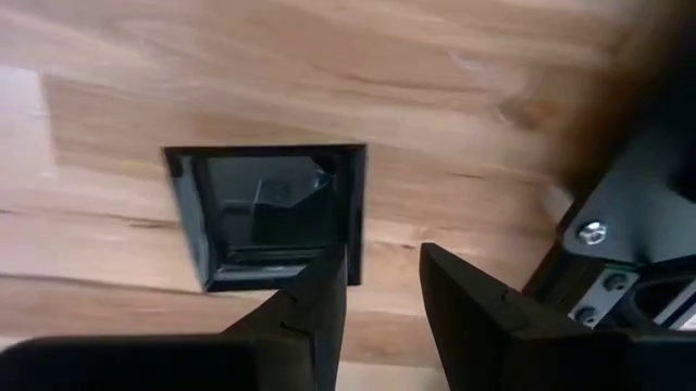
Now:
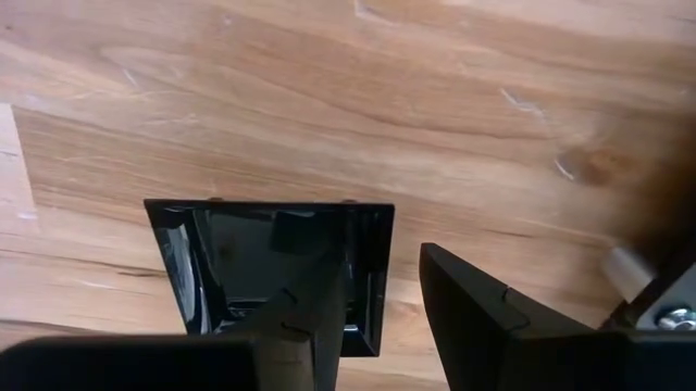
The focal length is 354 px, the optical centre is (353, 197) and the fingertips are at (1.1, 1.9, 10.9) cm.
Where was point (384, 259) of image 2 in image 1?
[360, 202]
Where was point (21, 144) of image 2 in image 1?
[49, 108]
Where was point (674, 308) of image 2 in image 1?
[589, 223]
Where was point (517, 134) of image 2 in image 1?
[463, 88]
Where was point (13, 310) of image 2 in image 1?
[35, 266]
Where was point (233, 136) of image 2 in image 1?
[230, 95]
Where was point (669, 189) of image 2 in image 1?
[586, 132]
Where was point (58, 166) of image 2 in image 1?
[78, 127]
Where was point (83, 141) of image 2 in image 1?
[101, 104]
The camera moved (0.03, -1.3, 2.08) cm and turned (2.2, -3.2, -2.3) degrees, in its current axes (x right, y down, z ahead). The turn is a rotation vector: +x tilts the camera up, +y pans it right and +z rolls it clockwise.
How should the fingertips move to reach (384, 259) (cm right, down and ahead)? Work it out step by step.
Same point in image 1: (360, 202)
Lens distortion: small
Corrected for the turn = (360, 202) rotated by (-2.2, 3.2, 2.3) degrees = (379, 216)
Shift in y = 216 - 259 = -43 px
Pixels from centre = 216 - 197 = 19 px
Depth = (focal length * move down - pixels from centre * move ahead) / shift = (354 * (-1.3) - 19 * 2.08) / (-43) = (-460.2 - 39.52) / (-43) = -499.72 / (-43) = 11.6 cm
Right of the camera = (x - centre x) * depth / focal length = (384 - 353) * 11.6 / 354 = 1.0 cm
Down from the camera = (y - centre y) * depth / focal length = (259 - 197) * 11.6 / 354 = 2.0 cm
Offset = (right, down, depth) - fingertips = (1.0, 2.0, 11.6) - (1.1, 1.9, 10.9) = (-0.1, 0.1, 0.7) cm
Would closing now pinch that exact spot? maybe
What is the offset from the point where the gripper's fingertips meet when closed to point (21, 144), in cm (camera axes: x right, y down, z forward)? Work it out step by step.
Same point in image 1: (49, 108)
Lens distortion: small
Corrected for the turn = (49, 108) rotated by (-2.2, 3.2, 2.3) degrees = (88, 115)
Shift in x = 88 - 21 = 67 px
Pixels from centre = 88 - 353 = -265 px
Depth = (focal length * move right - pixels from centre * move ahead) / shift = (354 * 0.03 - (-265) * 2.08) / 67 = (10.62 - (-551.2)) / 67 = 561.82 / 67 = 8.4 cm
Right of the camera = (x - centre x) * depth / focal length = (21 - 353) * 8.4 / 354 = -7.9 cm
Down from the camera = (y - centre y) * depth / focal length = (144 - 197) * 8.4 / 354 = -1.3 cm
Offset = (right, down, depth) - fingertips = (-7.9, -1.3, 8.4) - (1.1, 1.9, 10.9) = (-9.0, -3.2, -2.5) cm
Would closing now pinch that exact spot? no
